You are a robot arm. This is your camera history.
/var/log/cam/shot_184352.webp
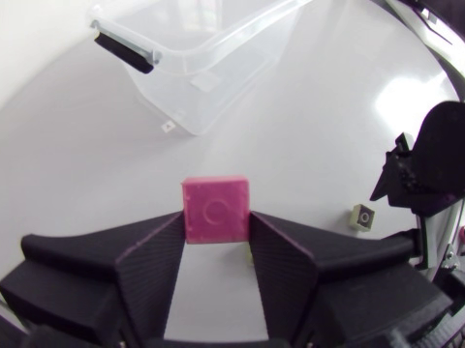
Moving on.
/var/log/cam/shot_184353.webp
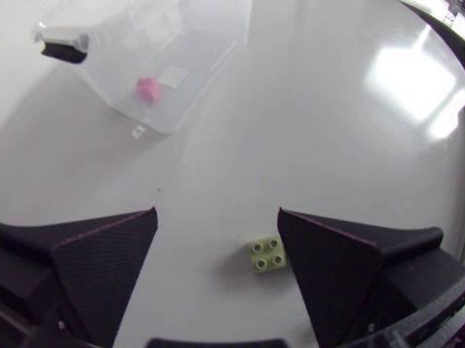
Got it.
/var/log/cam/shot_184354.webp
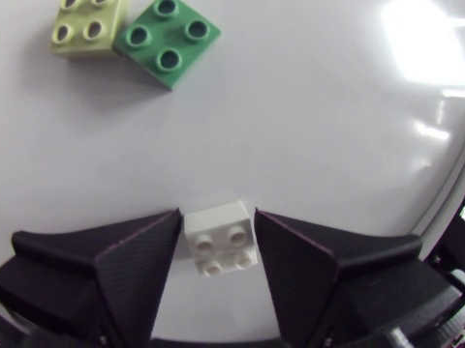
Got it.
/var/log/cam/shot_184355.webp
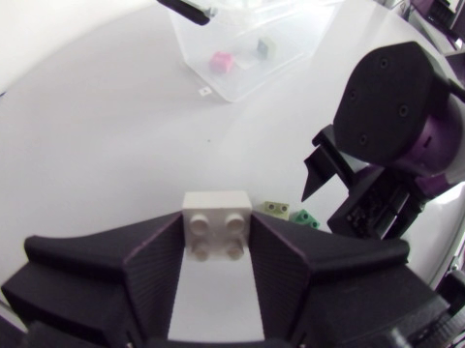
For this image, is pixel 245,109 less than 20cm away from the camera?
No

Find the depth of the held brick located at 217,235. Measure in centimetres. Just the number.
10.4

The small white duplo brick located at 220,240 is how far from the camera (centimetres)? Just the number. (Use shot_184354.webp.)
10.4

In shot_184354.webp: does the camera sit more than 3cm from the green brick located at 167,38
Yes

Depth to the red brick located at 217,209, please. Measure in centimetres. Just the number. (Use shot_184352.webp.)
10.2

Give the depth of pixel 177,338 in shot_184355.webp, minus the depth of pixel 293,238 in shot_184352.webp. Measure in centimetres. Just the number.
15.2

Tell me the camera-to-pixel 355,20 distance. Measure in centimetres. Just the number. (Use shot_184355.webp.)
47.1

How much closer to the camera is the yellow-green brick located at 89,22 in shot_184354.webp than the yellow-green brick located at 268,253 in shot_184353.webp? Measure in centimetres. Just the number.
13.9

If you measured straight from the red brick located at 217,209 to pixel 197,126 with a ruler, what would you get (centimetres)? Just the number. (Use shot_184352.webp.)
23.4

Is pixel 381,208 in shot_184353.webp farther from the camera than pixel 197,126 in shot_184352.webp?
No

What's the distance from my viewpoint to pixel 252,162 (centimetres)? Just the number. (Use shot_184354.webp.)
11.4

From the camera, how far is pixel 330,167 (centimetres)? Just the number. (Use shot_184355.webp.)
19.3

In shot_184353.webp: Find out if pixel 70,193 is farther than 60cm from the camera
No

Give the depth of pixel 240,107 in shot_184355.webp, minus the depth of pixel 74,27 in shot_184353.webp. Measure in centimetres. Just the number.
22.5

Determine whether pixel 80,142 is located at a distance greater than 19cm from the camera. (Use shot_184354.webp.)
No

